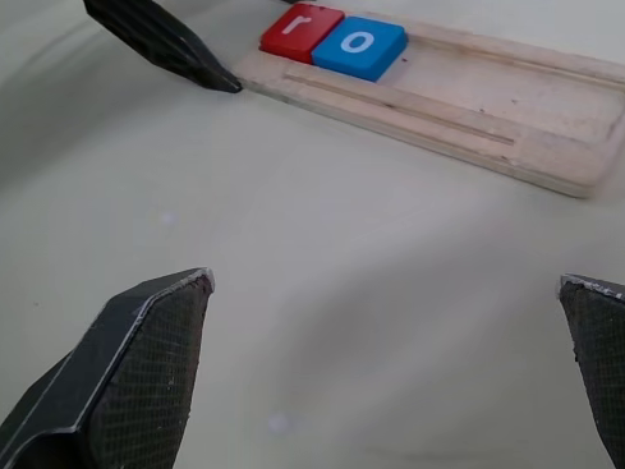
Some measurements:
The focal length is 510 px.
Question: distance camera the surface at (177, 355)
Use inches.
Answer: 3.3 inches.

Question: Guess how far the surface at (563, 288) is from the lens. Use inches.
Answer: 3.9 inches.

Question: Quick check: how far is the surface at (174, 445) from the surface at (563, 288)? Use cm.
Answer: 7.9 centimeters.

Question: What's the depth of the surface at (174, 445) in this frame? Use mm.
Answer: 80 millimeters.

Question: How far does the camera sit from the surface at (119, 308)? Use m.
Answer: 0.075 meters.

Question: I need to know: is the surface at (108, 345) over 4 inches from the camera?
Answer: No.

